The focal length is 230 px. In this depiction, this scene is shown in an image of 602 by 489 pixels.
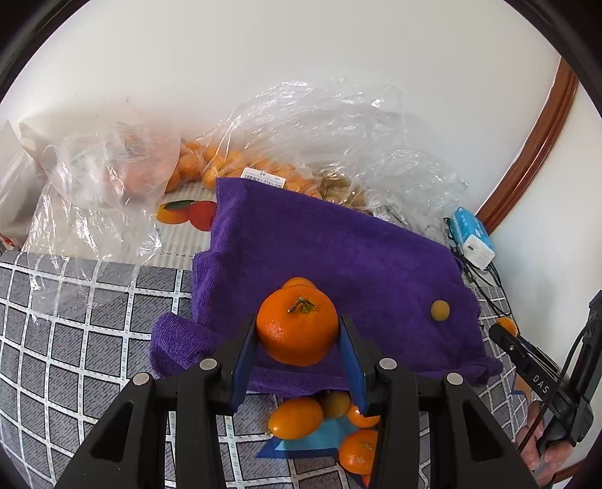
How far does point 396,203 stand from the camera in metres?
0.318

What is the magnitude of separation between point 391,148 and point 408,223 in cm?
12.8

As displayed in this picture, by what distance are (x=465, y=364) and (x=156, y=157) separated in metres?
0.452

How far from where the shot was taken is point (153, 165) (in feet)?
0.661

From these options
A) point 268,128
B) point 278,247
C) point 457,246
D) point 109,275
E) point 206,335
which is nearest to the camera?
point 206,335

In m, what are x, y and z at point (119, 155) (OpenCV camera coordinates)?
(-0.192, -0.115, 0.176)

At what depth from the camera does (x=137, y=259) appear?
17.8 centimetres

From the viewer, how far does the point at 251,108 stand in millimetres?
251

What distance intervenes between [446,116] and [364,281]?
370 mm

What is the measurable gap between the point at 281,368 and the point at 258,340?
7.7cm

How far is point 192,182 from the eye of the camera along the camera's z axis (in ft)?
0.934

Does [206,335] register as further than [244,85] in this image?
No

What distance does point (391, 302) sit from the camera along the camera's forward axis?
0.251 meters

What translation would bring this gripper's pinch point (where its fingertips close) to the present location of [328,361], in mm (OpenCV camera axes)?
(27, 51, 54)

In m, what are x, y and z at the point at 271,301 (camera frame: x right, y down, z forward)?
(-0.012, 0.020, 0.109)

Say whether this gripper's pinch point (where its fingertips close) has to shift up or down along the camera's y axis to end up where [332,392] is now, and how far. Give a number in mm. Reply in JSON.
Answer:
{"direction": "down", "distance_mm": 66}

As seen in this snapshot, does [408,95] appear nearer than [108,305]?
No

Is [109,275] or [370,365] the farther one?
[109,275]

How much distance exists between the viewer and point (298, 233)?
0.268m

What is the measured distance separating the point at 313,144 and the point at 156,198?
8.94 inches

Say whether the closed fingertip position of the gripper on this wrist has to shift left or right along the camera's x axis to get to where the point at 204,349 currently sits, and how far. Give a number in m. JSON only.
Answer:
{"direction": "left", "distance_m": 0.057}

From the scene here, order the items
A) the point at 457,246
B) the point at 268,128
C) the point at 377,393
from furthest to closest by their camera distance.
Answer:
the point at 457,246
the point at 268,128
the point at 377,393

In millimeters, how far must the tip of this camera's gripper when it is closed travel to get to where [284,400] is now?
80

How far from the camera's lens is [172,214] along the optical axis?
236mm

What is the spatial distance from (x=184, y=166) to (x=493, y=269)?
738 mm

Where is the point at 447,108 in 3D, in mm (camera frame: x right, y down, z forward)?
(286, -290, 296)

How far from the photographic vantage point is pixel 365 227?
292mm
